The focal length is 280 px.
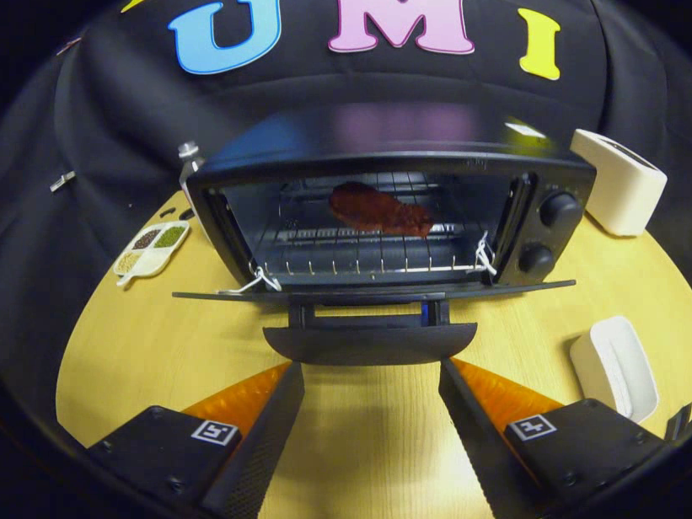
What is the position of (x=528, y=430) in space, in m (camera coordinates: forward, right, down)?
(0.057, 0.057, 0.064)

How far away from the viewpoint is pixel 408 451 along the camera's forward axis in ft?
0.549

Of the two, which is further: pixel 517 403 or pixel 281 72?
pixel 281 72

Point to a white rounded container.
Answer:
(615,366)

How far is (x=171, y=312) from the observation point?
315mm

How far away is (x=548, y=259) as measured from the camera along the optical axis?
20.7 centimetres

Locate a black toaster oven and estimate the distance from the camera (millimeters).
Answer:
[394, 168], 166 millimeters

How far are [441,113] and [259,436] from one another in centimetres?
33.8

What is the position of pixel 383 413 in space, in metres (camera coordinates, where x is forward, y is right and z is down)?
(0.199, 0.029, 0.151)

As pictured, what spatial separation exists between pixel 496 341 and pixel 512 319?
4.0 centimetres

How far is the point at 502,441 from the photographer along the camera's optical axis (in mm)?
60

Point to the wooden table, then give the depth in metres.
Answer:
[368,446], 0.176 metres

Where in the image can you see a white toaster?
(618, 181)

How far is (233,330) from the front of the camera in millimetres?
286

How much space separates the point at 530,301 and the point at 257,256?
0.313 meters

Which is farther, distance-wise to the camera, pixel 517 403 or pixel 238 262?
pixel 238 262

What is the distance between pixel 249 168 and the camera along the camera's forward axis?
17.4 cm

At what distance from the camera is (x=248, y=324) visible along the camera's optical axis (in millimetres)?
290

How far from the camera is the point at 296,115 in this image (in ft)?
0.927

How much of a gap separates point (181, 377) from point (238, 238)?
19.4 centimetres

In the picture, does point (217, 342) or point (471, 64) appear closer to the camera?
point (217, 342)
